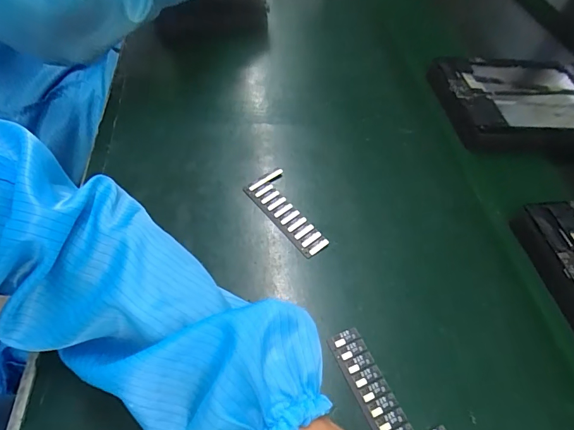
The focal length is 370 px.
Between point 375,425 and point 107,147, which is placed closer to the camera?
point 375,425

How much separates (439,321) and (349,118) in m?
0.260

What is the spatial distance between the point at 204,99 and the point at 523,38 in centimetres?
109.5

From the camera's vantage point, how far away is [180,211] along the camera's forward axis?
13.70 inches

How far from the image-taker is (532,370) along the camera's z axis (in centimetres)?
27.4

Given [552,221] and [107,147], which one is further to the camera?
[107,147]

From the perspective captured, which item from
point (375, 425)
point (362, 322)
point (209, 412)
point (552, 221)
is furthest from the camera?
point (552, 221)

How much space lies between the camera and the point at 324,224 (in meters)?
0.340

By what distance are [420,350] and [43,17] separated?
446 mm

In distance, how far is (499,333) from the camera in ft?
0.949

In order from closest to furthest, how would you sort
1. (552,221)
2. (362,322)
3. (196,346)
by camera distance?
(196,346), (362,322), (552,221)

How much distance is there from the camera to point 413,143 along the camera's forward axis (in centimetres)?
41.2

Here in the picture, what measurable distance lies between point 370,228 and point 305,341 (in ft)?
0.491

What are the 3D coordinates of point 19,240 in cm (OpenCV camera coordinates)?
(-14.8, 1.4, 20.7)

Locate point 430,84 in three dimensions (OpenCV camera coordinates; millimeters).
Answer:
(182, -166, 473)

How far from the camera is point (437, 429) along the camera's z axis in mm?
248

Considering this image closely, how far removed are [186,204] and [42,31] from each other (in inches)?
8.82

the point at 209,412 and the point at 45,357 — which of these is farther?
the point at 45,357

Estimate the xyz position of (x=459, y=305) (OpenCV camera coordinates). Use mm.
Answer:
(140, 74, 305)

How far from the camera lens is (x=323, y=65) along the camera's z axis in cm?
52.0

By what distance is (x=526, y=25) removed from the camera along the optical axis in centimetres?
106.9

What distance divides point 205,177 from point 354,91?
0.239m

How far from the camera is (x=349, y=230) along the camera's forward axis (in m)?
0.342
